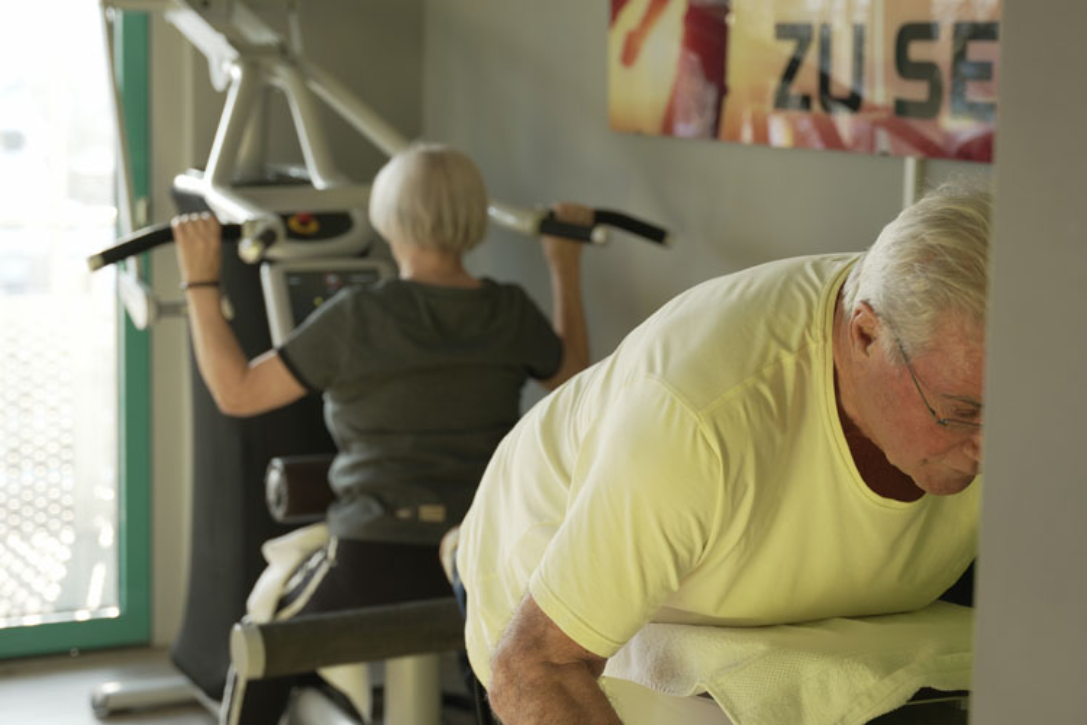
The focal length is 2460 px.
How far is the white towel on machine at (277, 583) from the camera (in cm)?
421.3
